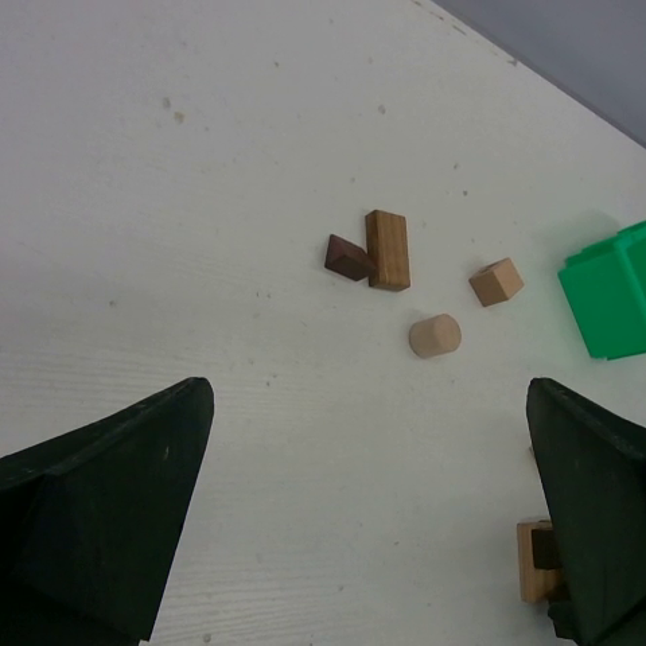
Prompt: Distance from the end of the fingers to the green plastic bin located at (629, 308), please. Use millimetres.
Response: 437 millimeters

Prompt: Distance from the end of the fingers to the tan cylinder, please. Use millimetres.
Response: 248 millimeters

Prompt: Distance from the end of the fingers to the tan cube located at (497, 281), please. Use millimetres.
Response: 321 millimeters

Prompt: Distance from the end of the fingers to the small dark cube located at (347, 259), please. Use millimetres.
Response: 236 millimeters

